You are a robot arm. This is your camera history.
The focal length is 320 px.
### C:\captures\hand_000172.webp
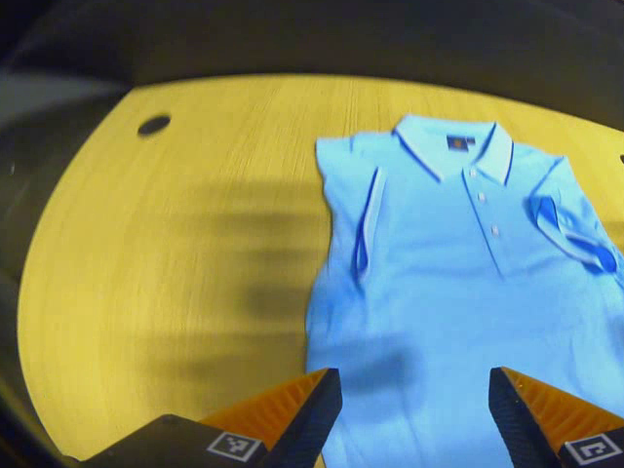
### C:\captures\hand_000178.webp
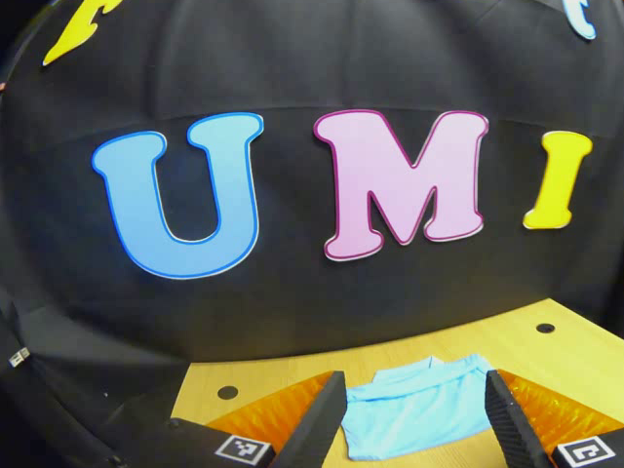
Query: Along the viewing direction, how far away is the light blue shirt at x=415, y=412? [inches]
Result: 19.4
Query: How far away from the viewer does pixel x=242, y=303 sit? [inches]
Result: 25.1
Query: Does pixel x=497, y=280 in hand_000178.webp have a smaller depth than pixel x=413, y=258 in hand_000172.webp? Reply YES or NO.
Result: NO.
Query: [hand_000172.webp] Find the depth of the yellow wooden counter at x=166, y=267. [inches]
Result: 11.4
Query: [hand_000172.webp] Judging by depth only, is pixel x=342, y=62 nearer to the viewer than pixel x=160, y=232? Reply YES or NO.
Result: NO.
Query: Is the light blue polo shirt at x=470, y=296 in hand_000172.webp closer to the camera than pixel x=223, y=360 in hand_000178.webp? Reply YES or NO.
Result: YES.
